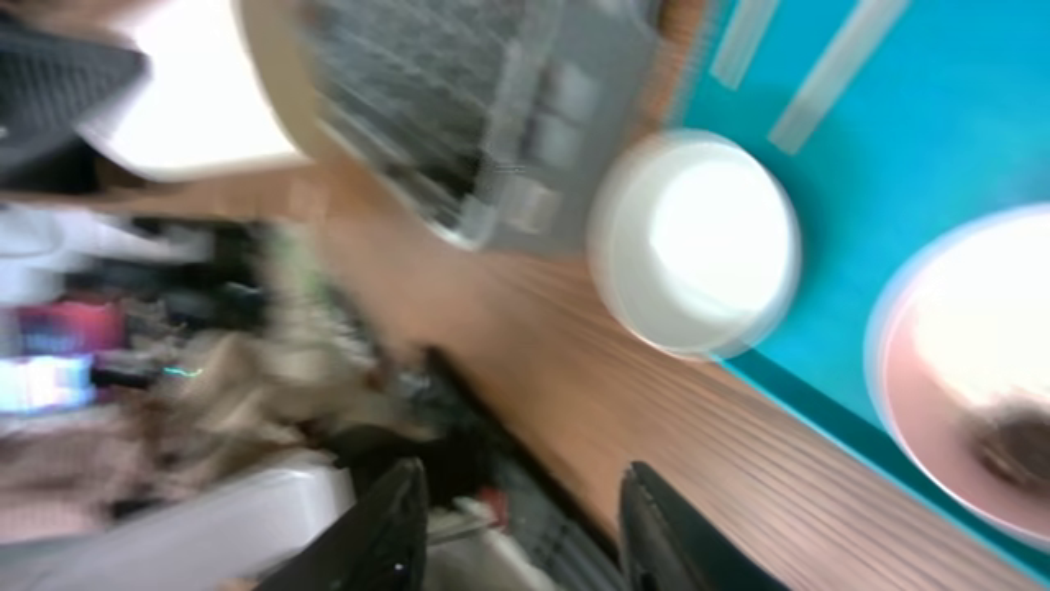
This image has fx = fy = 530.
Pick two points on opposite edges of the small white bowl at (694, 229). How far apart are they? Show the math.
Physical size ≈ 12.0 cm
Edges: (694, 132), (694, 355)
Apparent size = 355 - 132 = 223 px
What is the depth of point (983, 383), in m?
0.220
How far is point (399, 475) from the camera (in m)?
0.086
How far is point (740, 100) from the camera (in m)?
0.308
